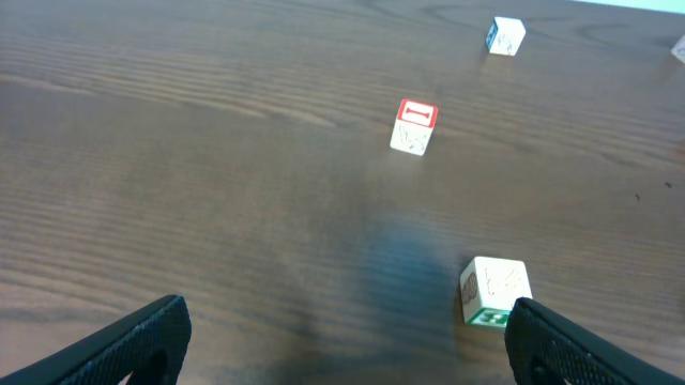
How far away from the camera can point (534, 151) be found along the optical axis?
0.308m

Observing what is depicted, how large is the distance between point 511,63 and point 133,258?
41.6 cm

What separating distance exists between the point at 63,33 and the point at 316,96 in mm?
289

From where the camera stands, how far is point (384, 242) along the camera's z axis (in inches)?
9.53

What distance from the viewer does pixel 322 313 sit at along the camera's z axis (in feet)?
0.686

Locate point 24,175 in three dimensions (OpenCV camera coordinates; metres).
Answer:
(-0.237, -0.012, 0.254)

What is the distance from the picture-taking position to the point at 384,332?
205mm

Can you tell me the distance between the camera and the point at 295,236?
240 millimetres

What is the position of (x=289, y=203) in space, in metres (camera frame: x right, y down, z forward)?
(-0.041, 0.008, 0.257)

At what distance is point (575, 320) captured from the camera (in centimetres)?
21.7

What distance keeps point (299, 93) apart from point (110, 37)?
0.225m

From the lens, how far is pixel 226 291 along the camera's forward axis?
213 mm

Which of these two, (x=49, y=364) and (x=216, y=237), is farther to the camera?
(x=216, y=237)

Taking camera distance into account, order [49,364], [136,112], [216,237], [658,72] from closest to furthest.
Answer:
[49,364] → [216,237] → [136,112] → [658,72]

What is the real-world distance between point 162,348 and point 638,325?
27.0cm

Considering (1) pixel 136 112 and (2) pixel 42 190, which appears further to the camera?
(1) pixel 136 112

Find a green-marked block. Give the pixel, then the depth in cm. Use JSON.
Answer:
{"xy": [495, 292], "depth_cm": 19.2}

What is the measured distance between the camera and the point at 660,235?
26.1cm
